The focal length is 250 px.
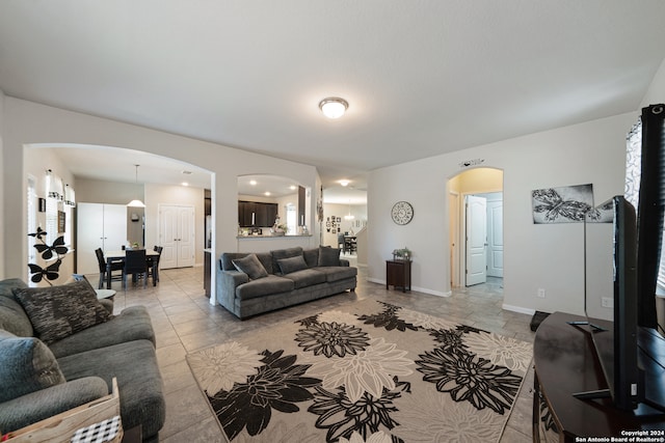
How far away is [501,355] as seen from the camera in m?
2.58

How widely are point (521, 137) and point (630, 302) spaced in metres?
4.00

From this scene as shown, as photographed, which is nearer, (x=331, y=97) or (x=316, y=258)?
(x=331, y=97)

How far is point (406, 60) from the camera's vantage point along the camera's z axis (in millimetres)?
2064

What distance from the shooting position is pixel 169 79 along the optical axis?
2.33 meters

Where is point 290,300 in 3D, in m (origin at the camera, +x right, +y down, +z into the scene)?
(-0.69, 1.30, 4.07)

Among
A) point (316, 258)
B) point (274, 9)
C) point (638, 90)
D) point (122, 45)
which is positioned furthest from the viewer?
point (316, 258)

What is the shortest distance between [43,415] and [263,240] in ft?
13.1

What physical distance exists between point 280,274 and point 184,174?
4075 mm

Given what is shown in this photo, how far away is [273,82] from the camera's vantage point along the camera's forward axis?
238cm

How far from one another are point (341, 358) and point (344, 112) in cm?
274

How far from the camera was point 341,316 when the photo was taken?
11.9 ft

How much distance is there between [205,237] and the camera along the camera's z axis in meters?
8.48

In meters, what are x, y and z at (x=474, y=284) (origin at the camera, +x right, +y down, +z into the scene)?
(3.27, 1.46, 5.71)

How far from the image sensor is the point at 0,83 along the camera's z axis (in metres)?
2.40

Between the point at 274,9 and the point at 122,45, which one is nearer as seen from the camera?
the point at 274,9

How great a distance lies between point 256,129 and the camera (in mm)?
3525

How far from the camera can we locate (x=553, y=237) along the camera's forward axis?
143 inches

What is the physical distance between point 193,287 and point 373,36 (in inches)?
225

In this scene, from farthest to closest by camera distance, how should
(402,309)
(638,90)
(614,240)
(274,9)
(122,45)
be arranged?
(402,309), (638,90), (122,45), (274,9), (614,240)

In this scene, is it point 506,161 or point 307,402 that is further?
point 506,161

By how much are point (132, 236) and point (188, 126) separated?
20.3 feet

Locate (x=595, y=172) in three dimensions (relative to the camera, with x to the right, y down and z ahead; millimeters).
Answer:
(3519, -652, 3309)
